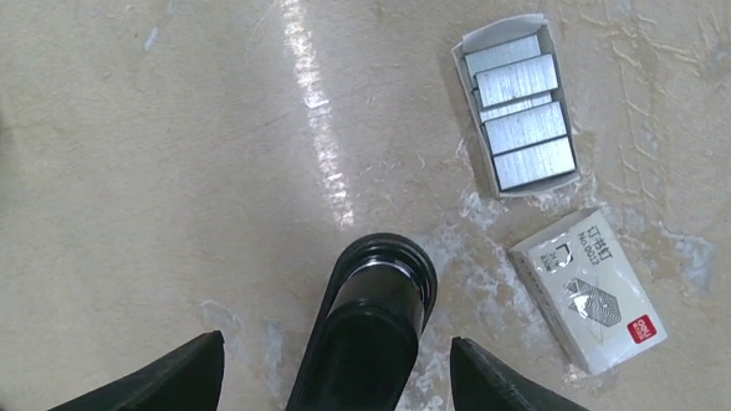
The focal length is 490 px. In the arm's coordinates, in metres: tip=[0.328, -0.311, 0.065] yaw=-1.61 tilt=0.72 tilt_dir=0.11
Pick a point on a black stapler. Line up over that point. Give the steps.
Black stapler: pixel (353, 379)
Where the gripper would land: (336, 350)
Gap right in the picture: about 0.008 m
Gap up in the picture: about -0.003 m
Picture right, in the arm's axes = (cos(yaw), sin(yaw)) = (cos(-1.61), sin(-1.61)) = (-0.039, -0.999)
Picture up, in the arm's axes = (-sin(yaw), cos(yaw)) = (0.999, -0.039)
Move = gap right * picture right + gap up * picture up = 0.008 * (-0.039, -0.999) + (-0.003) * (0.999, -0.039) = (-0.003, -0.008) m
Goal = tip + move = (0.328, -0.311) + (-0.003, -0.008) = (0.325, -0.319) m
Length of the move = sqrt((-0.003)^2 + (-0.008)^2) = 0.009 m
Already lined up (within 0.02 m)? 0.009 < 0.02, so yes
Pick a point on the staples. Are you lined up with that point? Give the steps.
Staples: pixel (520, 118)
Where the gripper would land: (336, 350)
Gap right in the picture: about 0.059 m
Gap up in the picture: about 0.075 m
Picture right, in the arm's axes = (cos(yaw), sin(yaw)) = (cos(-1.61), sin(-1.61)) = (-0.039, -0.999)
Picture up, in the arm's axes = (-sin(yaw), cos(yaw)) = (0.999, -0.039)
Move = gap right * picture right + gap up * picture up = 0.059 * (-0.039, -0.999) + 0.075 * (0.999, -0.039) = (0.073, -0.062) m
Goal = tip + move = (0.328, -0.311) + (0.073, -0.062) = (0.401, -0.373) m
Length of the move = sqrt(0.073^2 + (-0.062)^2) = 0.096 m
Lined up (within 0.02 m)? 0.096 >= 0.02, so no
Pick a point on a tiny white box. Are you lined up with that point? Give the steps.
Tiny white box: pixel (588, 294)
Where the gripper would land: (336, 350)
Gap right in the picture: about 0.086 m
Gap up in the picture: about 0.013 m
Picture right, in the arm's axes = (cos(yaw), sin(yaw)) = (cos(-1.61), sin(-1.61)) = (-0.039, -0.999)
Picture up, in the arm's axes = (-sin(yaw), cos(yaw)) = (0.999, -0.039)
Move = gap right * picture right + gap up * picture up = 0.086 * (-0.039, -0.999) + 0.013 * (0.999, -0.039) = (0.010, -0.086) m
Goal = tip + move = (0.328, -0.311) + (0.010, -0.086) = (0.338, -0.397) m
Length of the move = sqrt(0.010^2 + (-0.086)^2) = 0.087 m
Lined up (within 0.02 m)? 0.087 >= 0.02, so no
